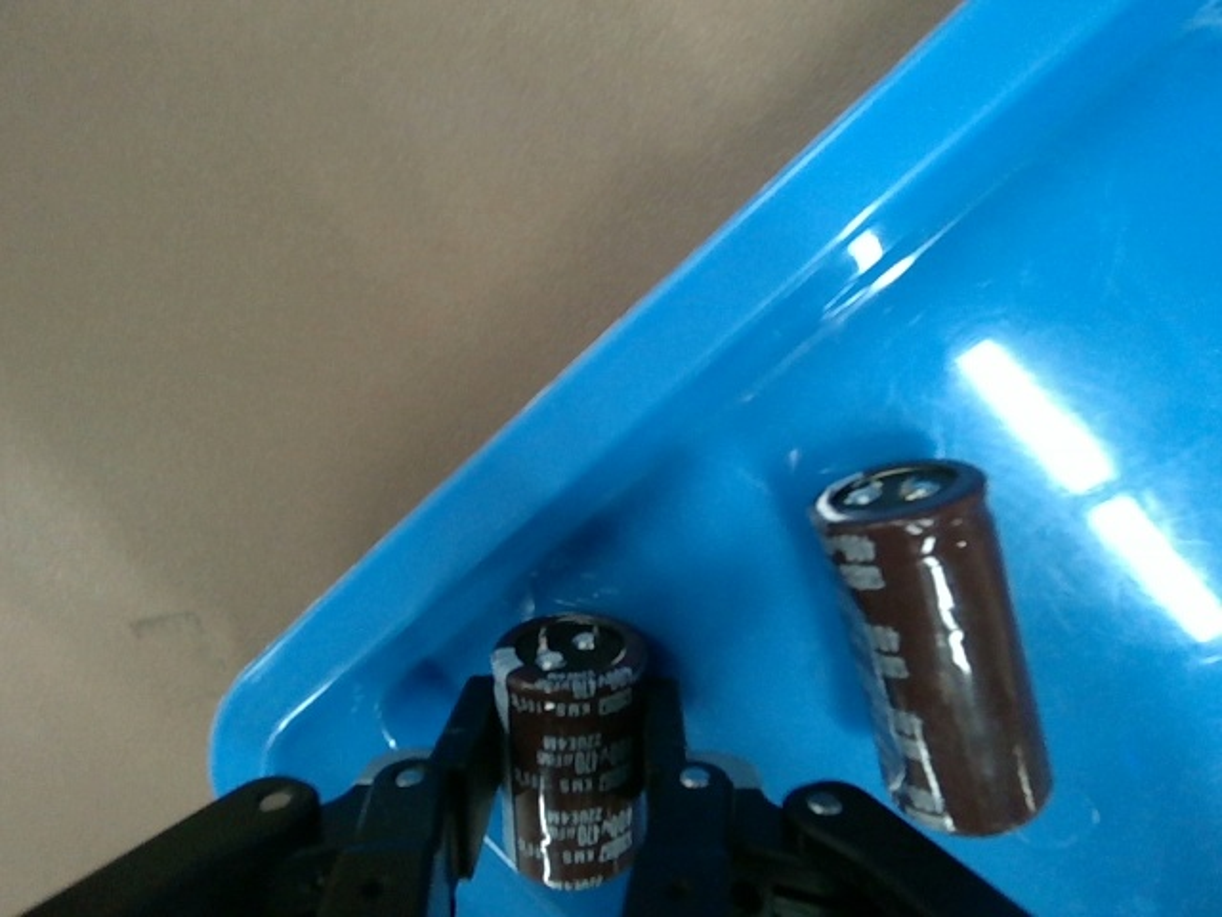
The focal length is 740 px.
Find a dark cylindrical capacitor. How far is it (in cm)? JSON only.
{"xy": [909, 535], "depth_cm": 11.4}
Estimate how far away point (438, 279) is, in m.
0.147
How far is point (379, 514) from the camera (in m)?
0.162
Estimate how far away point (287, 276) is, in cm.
15.1
